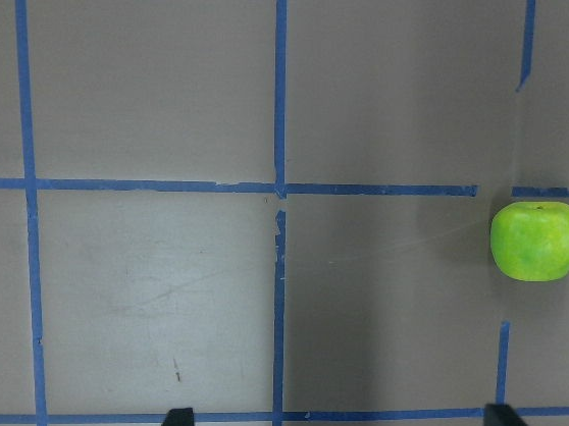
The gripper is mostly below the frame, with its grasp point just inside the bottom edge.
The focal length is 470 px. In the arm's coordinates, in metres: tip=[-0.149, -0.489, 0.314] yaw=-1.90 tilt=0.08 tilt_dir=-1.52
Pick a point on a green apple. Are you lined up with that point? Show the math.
Green apple: at (535, 238)
Where the gripper would land: (291, 277)
Offset right in the picture ≈ 0.213 m
Offset up in the picture ≈ 0.038 m
Picture right, in the arm's axes = (cos(yaw), sin(yaw)) = (cos(-1.90), sin(-1.90)) = (-0.323, -0.946)
Picture up, in the arm's axes = (-sin(yaw), cos(yaw)) = (0.946, -0.323)
Move = offset right * picture right + offset up * picture up = 0.213 * (-0.323, -0.946) + 0.038 * (0.946, -0.323) = (-0.033, -0.214) m
Goal = tip + move = (-0.149, -0.489) + (-0.033, -0.214) = (-0.182, -0.703) m
Length of the move = sqrt((-0.033)^2 + (-0.214)^2) = 0.217 m
Lined up (within 0.02 m)? 0.217 >= 0.02, so no
